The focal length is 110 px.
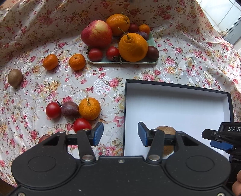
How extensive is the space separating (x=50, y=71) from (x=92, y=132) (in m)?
0.236

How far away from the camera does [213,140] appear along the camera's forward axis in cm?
12.5

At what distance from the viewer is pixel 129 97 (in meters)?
0.236

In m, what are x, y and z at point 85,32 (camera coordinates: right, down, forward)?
(-0.081, -0.149, 0.214)

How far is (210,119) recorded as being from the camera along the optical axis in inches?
9.18

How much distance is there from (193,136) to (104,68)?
270 millimetres

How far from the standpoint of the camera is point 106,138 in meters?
0.210

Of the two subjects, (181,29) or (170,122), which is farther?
(181,29)

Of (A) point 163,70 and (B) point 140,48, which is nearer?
(B) point 140,48

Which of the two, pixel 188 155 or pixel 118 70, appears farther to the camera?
pixel 118 70

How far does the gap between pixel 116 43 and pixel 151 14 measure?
0.498ft

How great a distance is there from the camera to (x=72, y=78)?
24.5 centimetres

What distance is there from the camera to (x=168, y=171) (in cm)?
4.6

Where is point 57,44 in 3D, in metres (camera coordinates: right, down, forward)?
(-0.193, -0.162, 0.274)

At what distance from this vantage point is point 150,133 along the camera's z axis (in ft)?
0.337

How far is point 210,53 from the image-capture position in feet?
0.987

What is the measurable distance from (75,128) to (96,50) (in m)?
0.177
